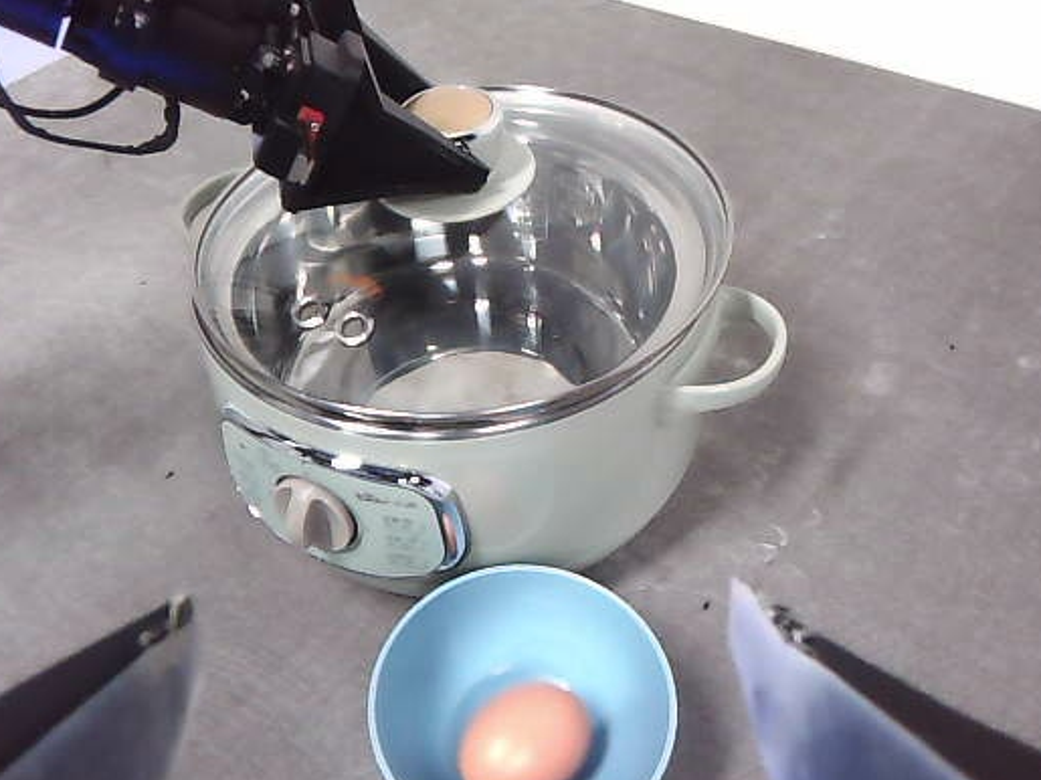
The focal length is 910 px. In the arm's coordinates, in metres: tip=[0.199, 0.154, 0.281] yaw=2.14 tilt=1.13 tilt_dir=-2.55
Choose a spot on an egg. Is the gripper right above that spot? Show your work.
Egg: at (526, 742)
Where the gripper would land: below the picture
Error right in the picture ~ 0.017 m
Error up in the picture ~ 0.089 m
Picture right, in the arm's axes = (cos(yaw), sin(yaw)) = (cos(2.14), sin(2.14)) = (-0.539, 0.842)
Picture up, in the arm's axes = (-sin(yaw), cos(yaw)) = (-0.842, -0.539)
Move = error right * picture right + error up * picture up = 0.017 * (-0.539, 0.842) + 0.089 * (-0.842, -0.539) = (-0.084, -0.034) m
Goal = tip + move = (0.199, 0.154) + (-0.084, -0.034) = (0.115, 0.120) m
Length of the move = sqrt((-0.084)**2 + (-0.034)**2) = 0.091 m
Lined up (within 0.02 m)? 0.091 >= 0.02, so no
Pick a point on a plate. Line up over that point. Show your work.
Plate: at (417, 673)
Where the gripper would land: below the picture
Error right in the picture ~ -0.028 m
Error up in the picture ~ 0.122 m
Picture right, in the arm's axes = (cos(yaw), sin(yaw)) = (cos(2.14), sin(2.14)) = (-0.539, 0.842)
Picture up, in the arm's axes = (-sin(yaw), cos(yaw)) = (-0.842, -0.539)
Move = error right * picture right + error up * picture up = -0.028 * (-0.539, 0.842) + 0.122 * (-0.842, -0.539) = (-0.088, -0.089) m
Goal = tip + move = (0.199, 0.154) + (-0.088, -0.089) = (0.111, 0.065) m
Length of the move = sqrt((-0.088)**2 + (-0.089)**2) = 0.125 m
Lined up before the move (within 0.02 m)? 0.125 >= 0.02, so no
